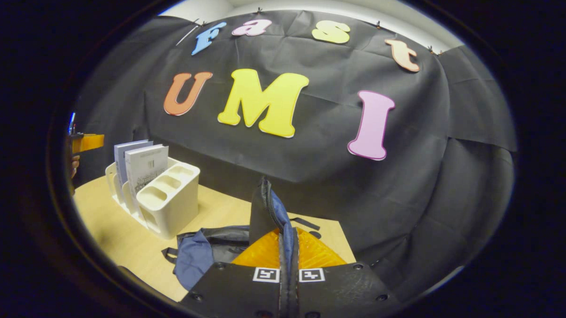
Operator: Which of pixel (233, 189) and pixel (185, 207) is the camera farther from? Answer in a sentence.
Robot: Depth comparison of pixel (233, 189) and pixel (185, 207): the farther is pixel (233, 189).
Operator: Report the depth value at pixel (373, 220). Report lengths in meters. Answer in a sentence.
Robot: The estimated depth of pixel (373, 220) from the camera is 0.552 m.
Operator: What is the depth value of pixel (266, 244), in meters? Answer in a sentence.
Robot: The depth of pixel (266, 244) is 0.099 m.
